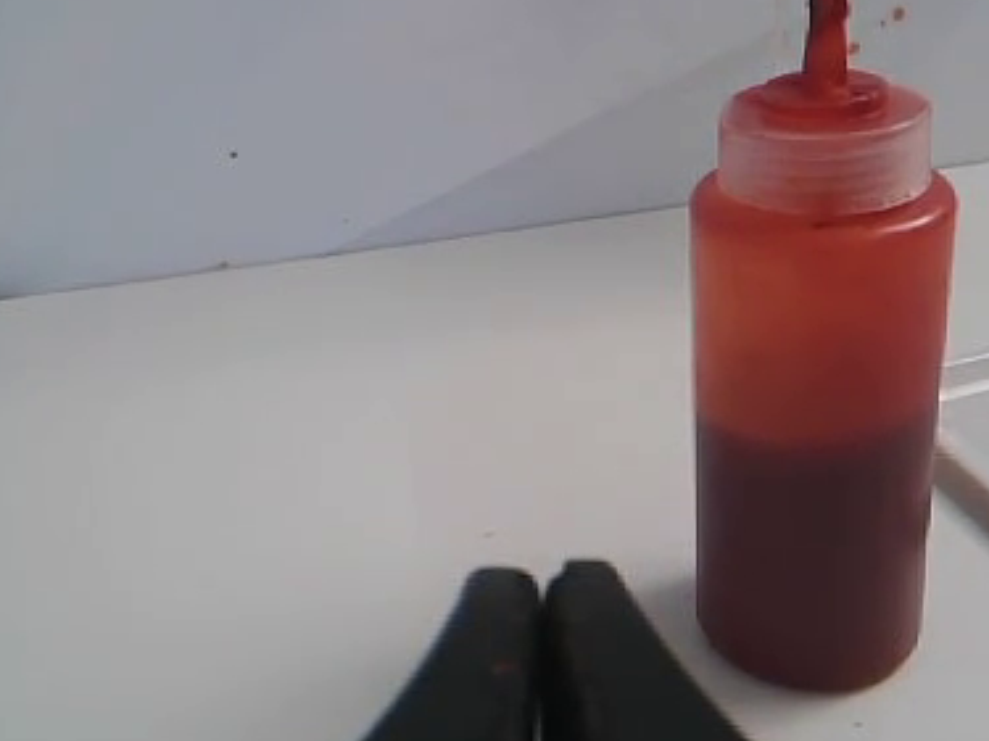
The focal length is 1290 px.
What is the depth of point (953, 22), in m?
0.72
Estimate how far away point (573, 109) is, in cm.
70.2
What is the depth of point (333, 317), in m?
0.64
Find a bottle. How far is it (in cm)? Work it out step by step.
Pixel: (824, 217)
Edges: (695, 312), (945, 334)
Span in the image = √((945 - 695)² + (334 - 312)²) = 251 px
Physical span ≈ 6.4 cm
Depth = focal length × physical span / span in the image = 1290 × 6.4 / 251 = 32.9 cm
